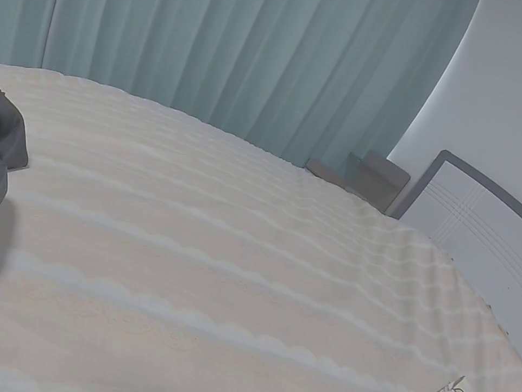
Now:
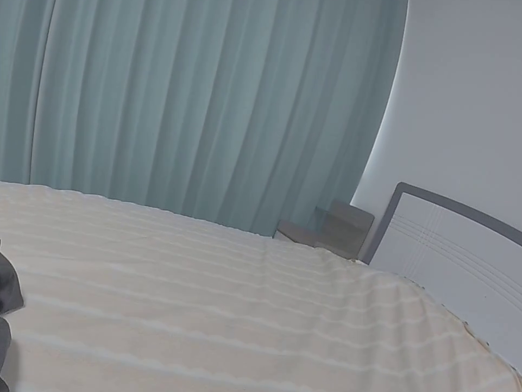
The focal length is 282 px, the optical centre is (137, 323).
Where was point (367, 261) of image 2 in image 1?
[396, 219]
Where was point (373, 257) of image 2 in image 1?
[403, 216]
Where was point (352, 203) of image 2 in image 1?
[390, 158]
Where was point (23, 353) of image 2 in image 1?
[22, 215]
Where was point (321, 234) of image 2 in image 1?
[351, 182]
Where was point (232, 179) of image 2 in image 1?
[268, 102]
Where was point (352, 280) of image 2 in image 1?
[387, 231]
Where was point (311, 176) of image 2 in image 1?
[352, 120]
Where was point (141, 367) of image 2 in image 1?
[184, 255]
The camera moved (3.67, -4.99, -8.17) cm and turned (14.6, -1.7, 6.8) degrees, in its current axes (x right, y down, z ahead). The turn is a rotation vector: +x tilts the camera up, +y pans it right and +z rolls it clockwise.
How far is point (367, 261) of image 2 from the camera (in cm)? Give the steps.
Same point in image 1: (396, 219)
Lens distortion: too large to triangulate
Estimated depth ~ 109.4 cm
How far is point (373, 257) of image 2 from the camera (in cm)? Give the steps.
Same point in image 1: (403, 216)
Lens distortion: too large to triangulate
Estimated depth ~ 105.9 cm
